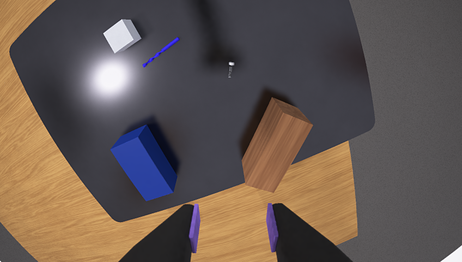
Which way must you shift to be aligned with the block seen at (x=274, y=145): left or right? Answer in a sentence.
With respect to the fingers, the block seen at (x=274, y=145) is located on the right.

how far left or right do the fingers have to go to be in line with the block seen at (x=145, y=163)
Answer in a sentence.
With respect to the gripper tips, the lateral displacement of the block seen at (x=145, y=163) is 12.4 cm to the left.

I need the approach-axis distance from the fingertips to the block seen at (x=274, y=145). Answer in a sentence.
The gripper's remaining advance to be level with the block seen at (x=274, y=145) is 17.8 cm.

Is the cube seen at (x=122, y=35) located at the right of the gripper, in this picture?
no

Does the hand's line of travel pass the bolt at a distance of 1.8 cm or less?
no

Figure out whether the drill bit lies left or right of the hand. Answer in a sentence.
With the gripper as reference, the drill bit sits to the left.

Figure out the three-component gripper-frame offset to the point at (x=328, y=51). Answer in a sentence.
My fingers reach the point at (x=328, y=51) once I move 14.3 cm to the right, 6.2 cm up and 24.7 cm forward.

